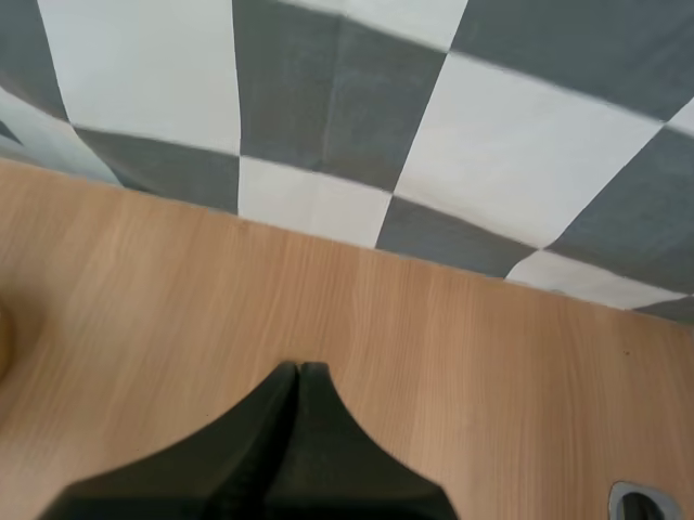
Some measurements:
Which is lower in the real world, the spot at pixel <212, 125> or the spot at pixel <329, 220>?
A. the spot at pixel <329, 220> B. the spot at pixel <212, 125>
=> A
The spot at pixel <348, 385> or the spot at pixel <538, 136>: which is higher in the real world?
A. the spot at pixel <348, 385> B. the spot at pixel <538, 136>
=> B
